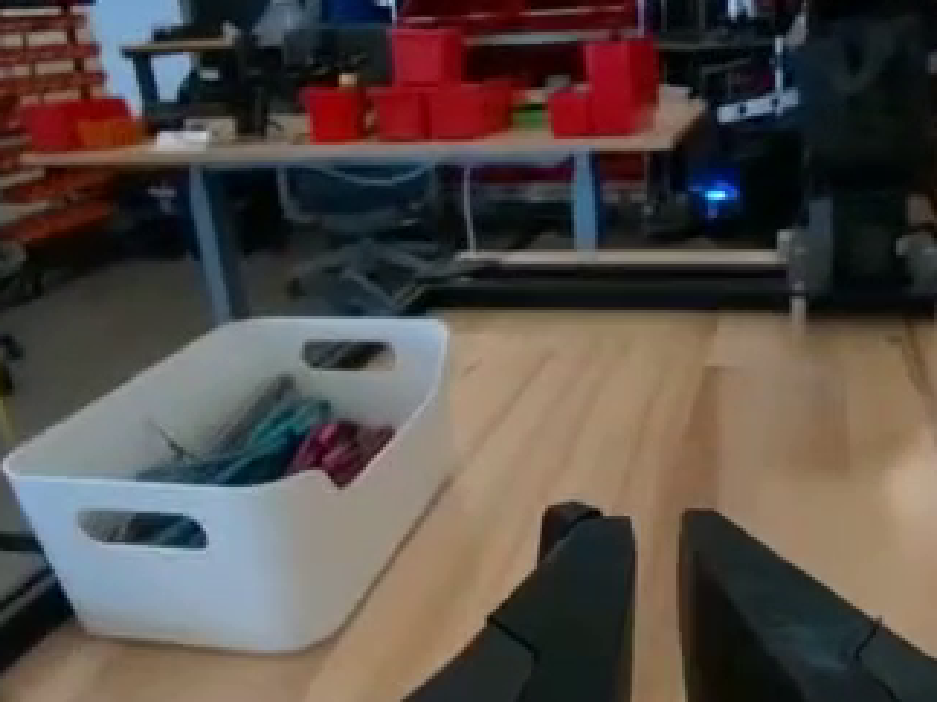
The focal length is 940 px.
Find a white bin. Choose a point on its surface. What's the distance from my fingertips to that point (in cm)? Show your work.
Where the fingertips would meet: at (671, 563), depth ≈ 11.0 cm
White bin: at (259, 593), depth ≈ 37.4 cm
Forward = object depth − fingertip depth = 37.4 − 11.0 = 26.4 cm
Right of the fingertips ≈ -14.0 cm
Down from the fingertips ≈ 5.9 cm
Straight-line distance = √(forward² + right² + down²) = √(26.4² + (-14.0)² + 5.9²) = 30.5 cm
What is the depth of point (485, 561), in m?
0.446
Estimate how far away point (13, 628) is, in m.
0.397
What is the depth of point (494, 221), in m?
3.534
